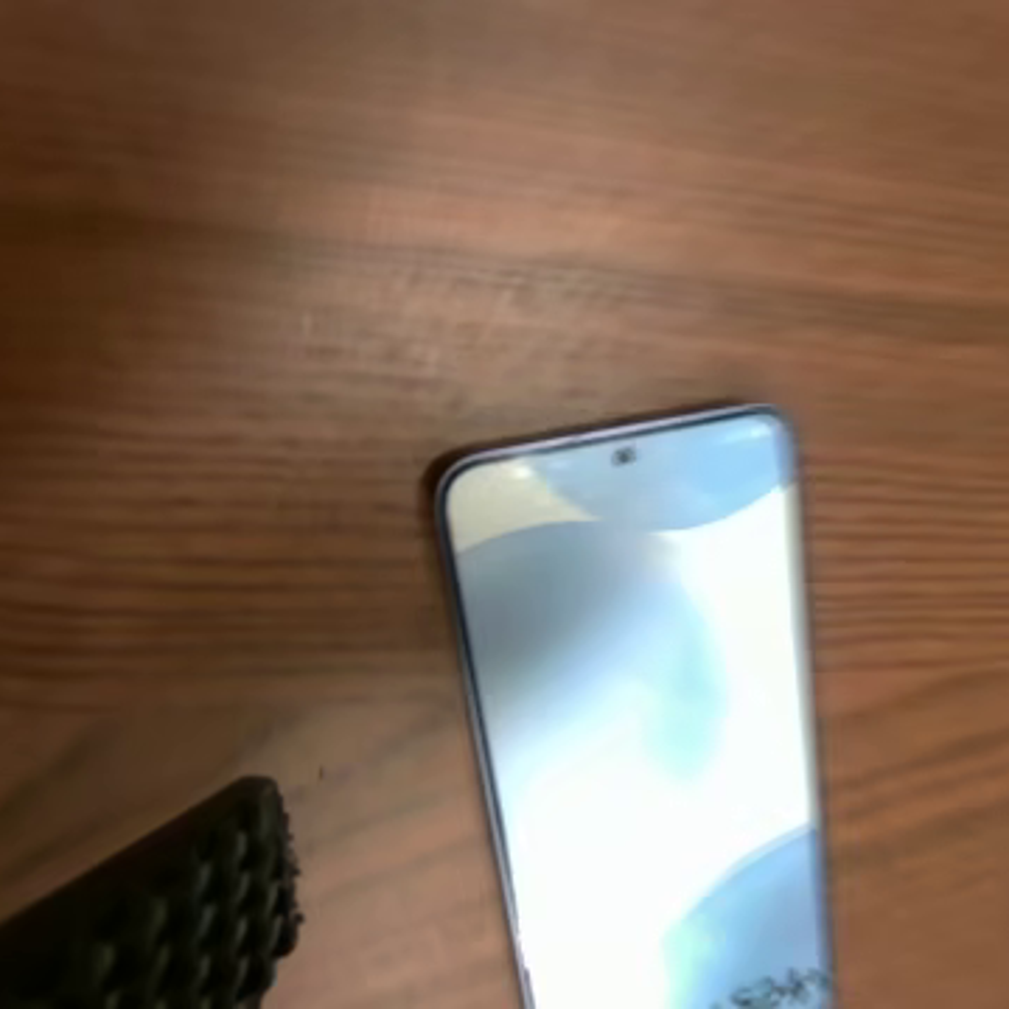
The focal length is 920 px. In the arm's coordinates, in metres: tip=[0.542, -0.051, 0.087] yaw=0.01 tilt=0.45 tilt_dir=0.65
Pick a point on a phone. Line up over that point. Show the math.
Phone: at (615, 528)
Spot straight below the gripper: (472, 598)
Offset right in the picture ≈ 0.028 m
Offset up in the picture ≈ 0.013 m
Picture right, in the arm's axes = (cos(yaw), sin(yaw)) = (cos(0.01), sin(0.01)) = (1.000, 0.010)
Picture up, in the arm's axes = (-sin(yaw), cos(yaw)) = (-0.010, 1.000)
Move = offset right × picture right + offset up × picture up = 0.028 × (1.000, 0.010) + 0.013 × (-0.010, 1.000) = (0.028, 0.013) m
New position = tip + move = (0.542, -0.051) + (0.028, 0.013) = (0.570, -0.038) m
Length of the move = √(0.028² + 0.013²) = 0.031 m
Lined up before the move (within 0.02 m)? 0.031 ≥ 0.02, so no
